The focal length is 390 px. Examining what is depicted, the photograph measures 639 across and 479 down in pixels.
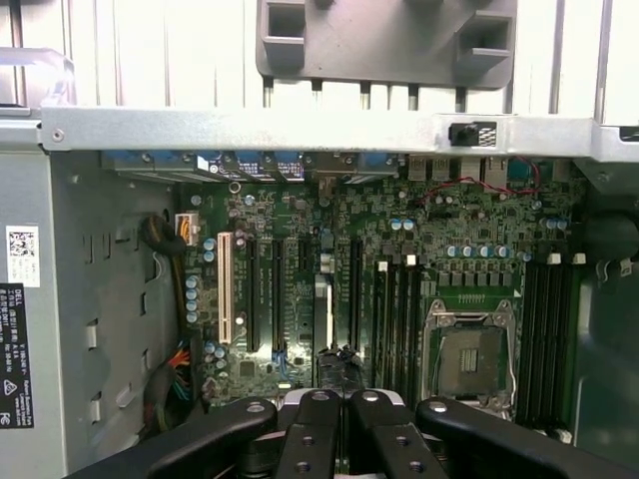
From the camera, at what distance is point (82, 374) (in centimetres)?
18.6

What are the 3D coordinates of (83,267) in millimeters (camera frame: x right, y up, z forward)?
(-112, -11, 186)

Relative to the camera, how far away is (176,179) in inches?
10.12

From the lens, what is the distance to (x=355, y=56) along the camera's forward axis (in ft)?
1.035

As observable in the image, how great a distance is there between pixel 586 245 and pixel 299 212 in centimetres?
23.2

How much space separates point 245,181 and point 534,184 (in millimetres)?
230

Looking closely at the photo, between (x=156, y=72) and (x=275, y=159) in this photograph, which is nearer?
(x=275, y=159)

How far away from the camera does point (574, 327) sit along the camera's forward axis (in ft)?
1.061

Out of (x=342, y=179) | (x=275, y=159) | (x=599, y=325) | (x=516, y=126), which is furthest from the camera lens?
(x=599, y=325)

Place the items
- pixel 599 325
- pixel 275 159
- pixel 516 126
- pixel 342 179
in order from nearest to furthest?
pixel 516 126 < pixel 275 159 < pixel 342 179 < pixel 599 325

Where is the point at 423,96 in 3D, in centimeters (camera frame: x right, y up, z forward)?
(8.7, 12.2, 32.3)

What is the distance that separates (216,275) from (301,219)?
0.265ft

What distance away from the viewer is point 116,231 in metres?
0.218

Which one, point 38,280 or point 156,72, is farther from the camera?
point 156,72

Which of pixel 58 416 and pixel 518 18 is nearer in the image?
pixel 58 416

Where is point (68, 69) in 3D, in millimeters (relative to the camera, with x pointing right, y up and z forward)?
(-121, 84, 188)

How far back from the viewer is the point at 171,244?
0.836ft

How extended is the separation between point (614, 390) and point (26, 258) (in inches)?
14.88

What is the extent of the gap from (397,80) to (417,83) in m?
0.017

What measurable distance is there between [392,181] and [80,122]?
0.216m

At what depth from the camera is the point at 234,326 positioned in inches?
12.23

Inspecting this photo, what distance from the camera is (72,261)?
17.8cm

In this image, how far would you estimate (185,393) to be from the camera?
29.0 cm
